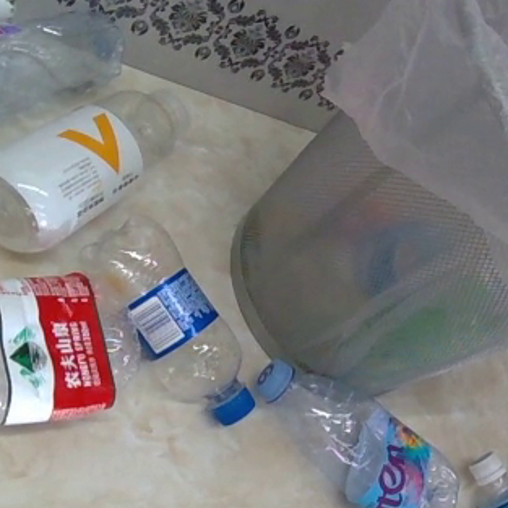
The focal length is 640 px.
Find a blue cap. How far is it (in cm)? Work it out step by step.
Location: (276, 377)
Endpoints: (261, 394), (290, 365)
Size in the image = √((290 - 261)² + (394 - 365)²) = 41 px
Physical size ≈ 3.0 cm
Distance from the camera = focal length · physical size / size in the image = 640 · 3.0 / 41 = 46.8 cm
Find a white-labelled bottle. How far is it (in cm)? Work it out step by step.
Location: (36, 190)
Endpoints: (57, 120), (103, 211)
Size in the image = √((103 - 57)² + (211 - 120)²) = 102 px
Physical size ≈ 6.4 cm
Distance from the camera = focal length · physical size / size in the image = 640 · 6.4 / 102 = 40.2 cm
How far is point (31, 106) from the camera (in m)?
0.463
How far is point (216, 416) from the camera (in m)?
0.460
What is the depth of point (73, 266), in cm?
44.5
